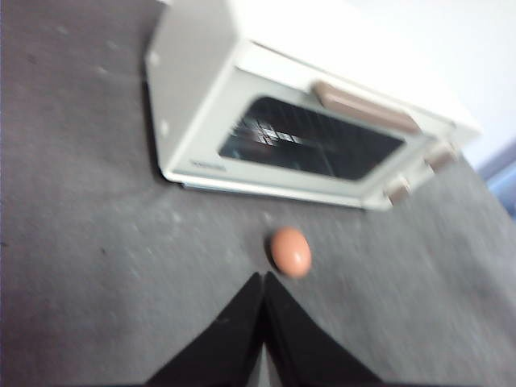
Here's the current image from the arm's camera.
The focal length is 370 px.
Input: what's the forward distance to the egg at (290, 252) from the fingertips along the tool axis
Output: Looks like 0.257 metres.
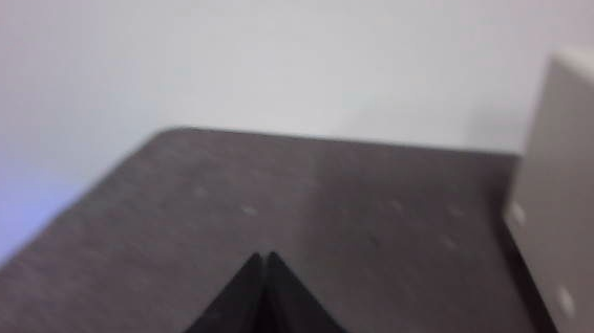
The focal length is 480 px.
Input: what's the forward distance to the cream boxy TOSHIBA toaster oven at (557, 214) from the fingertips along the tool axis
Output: Looks like 0.220 metres.
